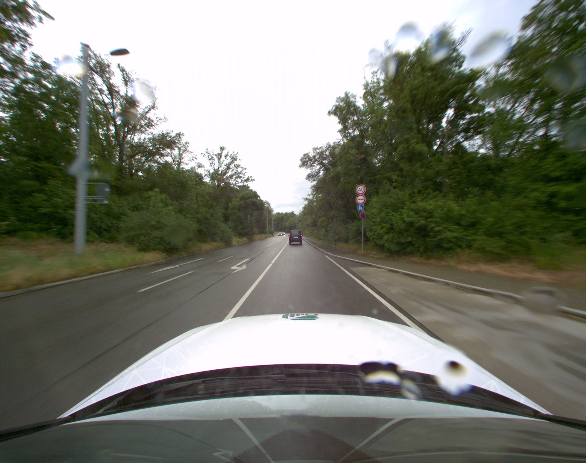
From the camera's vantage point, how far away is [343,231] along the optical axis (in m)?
19.2

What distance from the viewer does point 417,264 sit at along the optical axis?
923 centimetres

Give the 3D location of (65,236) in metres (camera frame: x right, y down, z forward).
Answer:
(-15.78, 0.43, 14.93)

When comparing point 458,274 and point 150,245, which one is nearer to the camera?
point 458,274

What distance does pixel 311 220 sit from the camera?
158ft

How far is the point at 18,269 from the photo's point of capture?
20.9ft

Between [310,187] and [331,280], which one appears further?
[310,187]

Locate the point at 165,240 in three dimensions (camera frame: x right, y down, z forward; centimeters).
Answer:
(-734, 57, 1224)

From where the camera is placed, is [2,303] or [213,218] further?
[213,218]

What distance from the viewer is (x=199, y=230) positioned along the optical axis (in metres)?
19.1

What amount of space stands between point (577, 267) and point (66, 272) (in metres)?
15.2

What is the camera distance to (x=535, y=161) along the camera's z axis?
339 inches

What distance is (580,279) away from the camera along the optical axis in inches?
217

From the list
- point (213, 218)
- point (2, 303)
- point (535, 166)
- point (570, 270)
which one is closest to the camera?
point (2, 303)

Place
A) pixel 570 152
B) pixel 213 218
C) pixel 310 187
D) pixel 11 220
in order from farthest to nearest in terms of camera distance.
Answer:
pixel 310 187 > pixel 213 218 > pixel 11 220 > pixel 570 152

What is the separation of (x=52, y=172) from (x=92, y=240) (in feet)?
17.4

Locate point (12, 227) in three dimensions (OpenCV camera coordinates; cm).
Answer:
(-1605, -14, 1238)

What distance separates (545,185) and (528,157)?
155cm

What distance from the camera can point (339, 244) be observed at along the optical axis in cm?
1810

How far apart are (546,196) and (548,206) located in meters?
1.14

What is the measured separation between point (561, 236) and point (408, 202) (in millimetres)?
5610

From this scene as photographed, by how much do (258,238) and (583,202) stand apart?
4119cm

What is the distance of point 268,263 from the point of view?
11049mm
